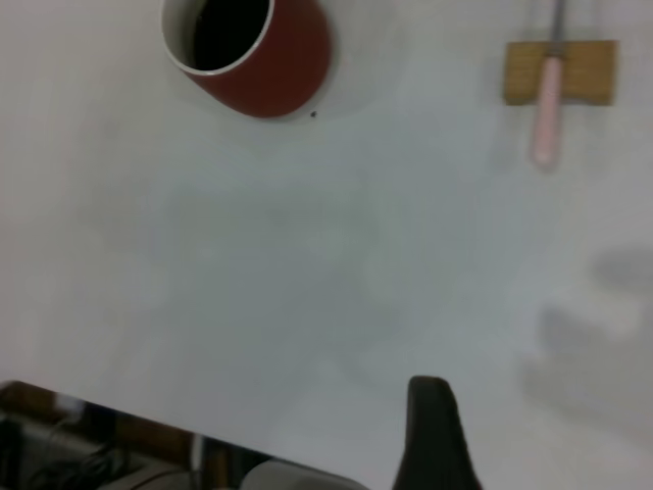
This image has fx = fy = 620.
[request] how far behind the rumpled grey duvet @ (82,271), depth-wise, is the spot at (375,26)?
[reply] I don't see any rumpled grey duvet in this image.
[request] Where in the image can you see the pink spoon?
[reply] (548,107)
